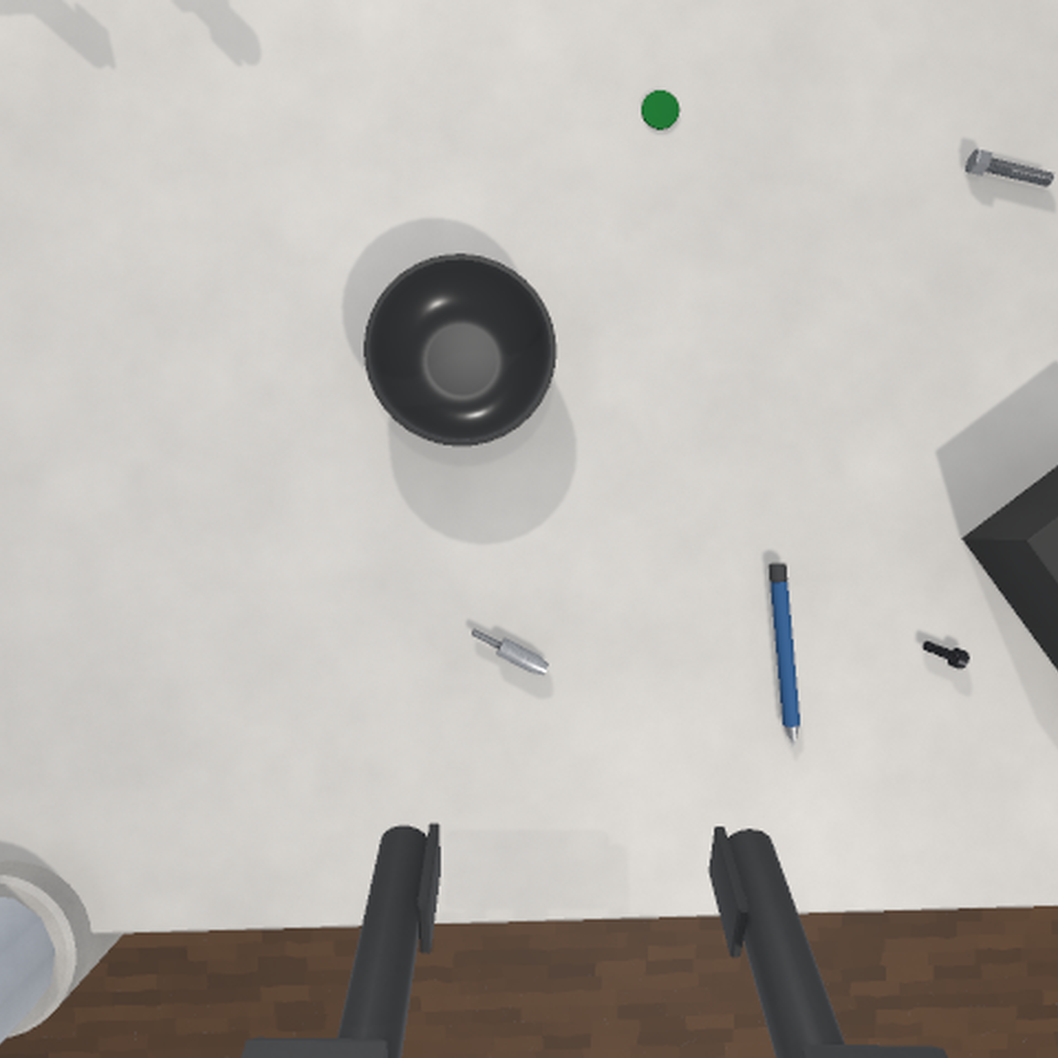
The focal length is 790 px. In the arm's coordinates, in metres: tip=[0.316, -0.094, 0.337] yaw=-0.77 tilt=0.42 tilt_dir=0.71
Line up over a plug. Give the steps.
Plug: pixel (514, 653)
Spot straight below the gripper: (520, 630)
Offset right in the picture: about -0.004 m
Offset up in the picture: about -0.012 m
Picture right, in the arm's axes = (cos(yaw), sin(yaw)) = (cos(-0.77), sin(-0.77)) = (0.718, -0.696)
Picture up, in the arm's axes = (-sin(yaw), cos(yaw)) = (0.696, 0.718)
Move = offset right * picture right + offset up * picture up = -0.004 * (0.718, -0.696) + (-0.012) * (0.696, 0.718) = (-0.011, -0.006) m
Target = tip + move = (0.316, -0.094) + (-0.011, -0.006) = (0.305, -0.100) m
Distance to move = sqrt((-0.011)^2 + (-0.006)^2) = 0.013 m
Already lined up (within 0.02 m)? 0.013 < 0.02, so yes
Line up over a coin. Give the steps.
Coin: pixel (660, 109)
Spot straight below the gripper: (520, 630)
Offset right in the picture: about 0.076 m
Offset up in the picture: about 0.299 m
Picture right, in the arm's axes = (cos(yaw), sin(yaw)) = (cos(-0.77), sin(-0.77)) = (0.718, -0.696)
Picture up, in the arm's axes = (-sin(yaw), cos(yaw)) = (0.696, 0.718)
Move = offset right * picture right + offset up * picture up = 0.076 * (0.718, -0.696) + 0.299 * (0.696, 0.718) = (0.263, 0.162) m
Target = tip + move = (0.316, -0.094) + (0.263, 0.162) = (0.579, 0.068) m
Distance to move = sqrt(0.263^2 + 0.162^2) = 0.309 m
Already lined up (within 0.02 m)? 0.309 >= 0.02, so no
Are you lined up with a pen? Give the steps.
Pen: pixel (785, 649)
Spot straight below the gripper: (520, 630)
Offset right in the picture: about 0.150 m
Offset up in the picture: about -0.009 m
Picture right, in the arm's axes = (cos(yaw), sin(yaw)) = (cos(-0.77), sin(-0.77)) = (0.718, -0.696)
Picture up, in the arm's axes = (-sin(yaw), cos(yaw)) = (0.696, 0.718)
Move = offset right * picture right + offset up * picture up = 0.150 * (0.718, -0.696) + (-0.009) * (0.696, 0.718) = (0.101, -0.111) m
Target = tip + move = (0.316, -0.094) + (0.101, -0.111) = (0.417, -0.205) m
Distance to move = sqrt(0.101^2 + (-0.111)^2) = 0.150 m
Lined up (within 0.02 m)? 0.150 >= 0.02, so no
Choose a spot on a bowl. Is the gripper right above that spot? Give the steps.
Bowl: pixel (459, 349)
Spot straight below the gripper: (520, 630)
Offset right in the picture: about -0.037 m
Offset up in the picture: about 0.159 m
Picture right, in the arm's axes = (cos(yaw), sin(yaw)) = (cos(-0.77), sin(-0.77)) = (0.718, -0.696)
Picture up, in the arm's axes = (-sin(yaw), cos(yaw)) = (0.696, 0.718)
Move = offset right * picture right + offset up * picture up = -0.037 * (0.718, -0.696) + 0.159 * (0.696, 0.718) = (0.084, 0.140) m
Target = tip + move = (0.316, -0.094) + (0.084, 0.140) = (0.400, 0.046) m
Distance to move = sqrt(0.084^2 + 0.140^2) = 0.163 m
Lined up (within 0.02 m)? 0.163 >= 0.02, so no
